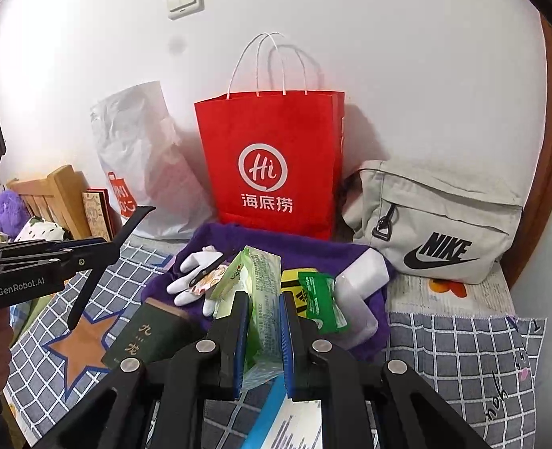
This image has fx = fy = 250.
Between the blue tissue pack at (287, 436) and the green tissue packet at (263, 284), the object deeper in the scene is the blue tissue pack.
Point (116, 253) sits 17 cm from the camera.
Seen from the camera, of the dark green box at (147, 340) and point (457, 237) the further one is point (457, 237).
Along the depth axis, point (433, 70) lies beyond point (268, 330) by 20 cm.
